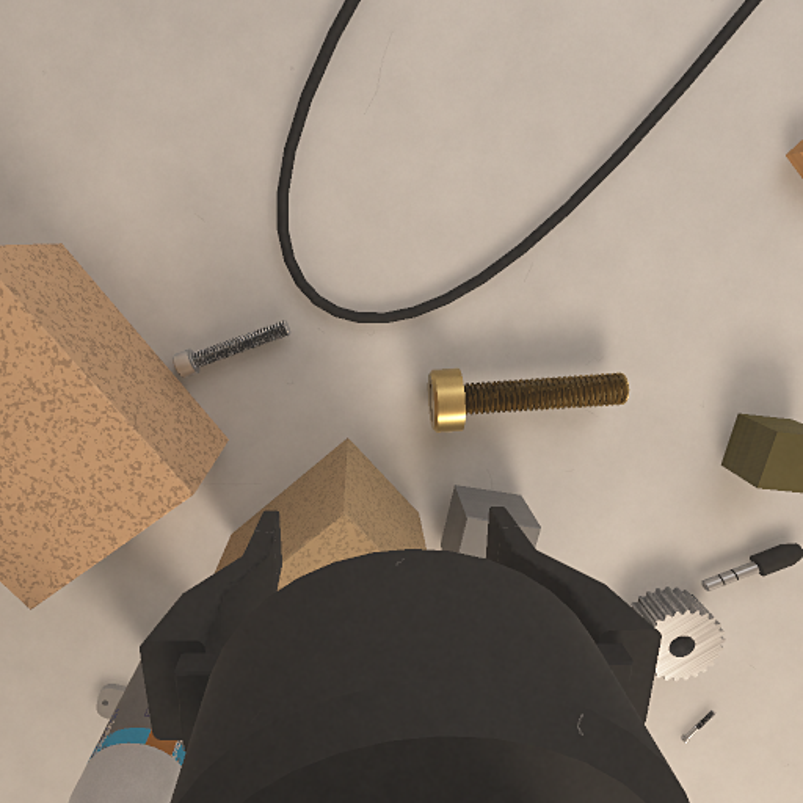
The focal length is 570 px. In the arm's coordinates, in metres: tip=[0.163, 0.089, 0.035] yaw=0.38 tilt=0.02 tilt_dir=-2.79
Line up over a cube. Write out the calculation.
Cube: at (474, 515)
Where the gripper would land: (375, 418)
Offset right in the image ≈ 0.046 m
Offset up in the image ≈ -0.038 m
Image right, in the arm's axes = (cos(yaw), sin(yaw)) = (cos(0.38), sin(0.38)) = (0.929, 0.371)
Image up, in the arm's axes = (-sin(yaw), cos(yaw)) = (-0.371, 0.929)
Move = offset right × image right + offset up × image up = 0.046 × (0.929, 0.371) + (-0.038) × (-0.371, 0.929) = (0.057, -0.018) m
Goal = tip + move = (0.163, 0.089) + (0.057, -0.018) = (0.220, 0.071) m
Length of the move = √(0.057² + (-0.018)²) = 0.060 m
Lined up to begin with (within 0.02 m)? 0.060 ≥ 0.02, so no
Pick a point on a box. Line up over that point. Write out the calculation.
Box: at (49, 419)
Where the gripper would land: (375, 418)
Offset right in the image ≈ -0.129 m
Offset up in the image ≈ 0.023 m
Image right, in the arm's axes = (cos(yaw), sin(yaw)) = (cos(0.38), sin(0.38)) = (0.929, 0.371)
Image up, in the arm's axes = (-sin(yaw), cos(yaw)) = (-0.371, 0.929)
Move = offset right × image right + offset up × image up = -0.129 × (0.929, 0.371) + 0.023 × (-0.371, 0.929) = (-0.128, -0.026) m
Goal = tip + move = (0.163, 0.089) + (-0.128, -0.026) = (0.035, 0.063) m
Length of the move = √((-0.128)² + (-0.026)²) = 0.131 m
Lined up to begin with (within 0.02 m)? 0.131 ≥ 0.02, so no
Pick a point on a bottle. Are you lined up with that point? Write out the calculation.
Bottle: at (124, 784)
Where the gripper would land: (375, 418)
Offset right in the image ≈ -0.104 m
Offset up in the image ≈ -0.120 m
Image right, in the arm's axes = (cos(yaw), sin(yaw)) = (cos(0.38), sin(0.38)) = (0.929, 0.371)
Image up, in the arm's axes = (-sin(yaw), cos(yaw)) = (-0.371, 0.929)
Move = offset right × image right + offset up × image up = -0.104 × (0.929, 0.371) + (-0.120) × (-0.371, 0.929) = (-0.052, -0.150) m
Goal = tip + move = (0.163, 0.089) + (-0.052, -0.150) = (0.111, -0.061) m
Length of the move = √((-0.052)² + (-0.150)²) = 0.159 m
Lined up (within 0.02 m)? 0.159 ≥ 0.02, so no
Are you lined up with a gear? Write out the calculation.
Gear: at (686, 623)
Where the gripper would land: (375, 418)
Offset right in the image ≈ 0.167 m
Offset up in the image ≈ -0.111 m
Image right, in the arm's axes = (cos(yaw), sin(yaw)) = (cos(0.38), sin(0.38)) = (0.929, 0.371)
Image up, in the arm's axes = (-sin(yaw), cos(yaw)) = (-0.371, 0.929)
Move = offset right × image right + offset up × image up = 0.167 × (0.929, 0.371) + (-0.111) × (-0.371, 0.929) = (0.196, -0.041) m
Goal = tip + move = (0.163, 0.089) + (0.196, -0.041) = (0.359, 0.048) m
Length of the move = √(0.196² + (-0.041)²) = 0.200 m
Lined up (within 0.02 m)? 0.200 ≥ 0.02, so no
